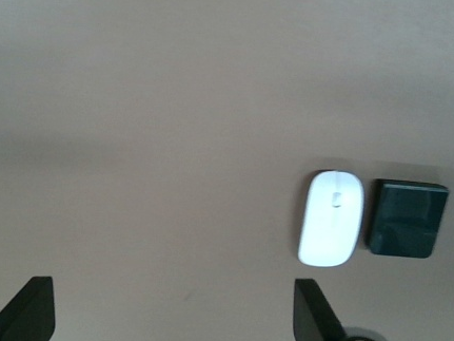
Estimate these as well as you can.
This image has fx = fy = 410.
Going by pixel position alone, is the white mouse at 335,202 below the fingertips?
no
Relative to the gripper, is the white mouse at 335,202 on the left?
no
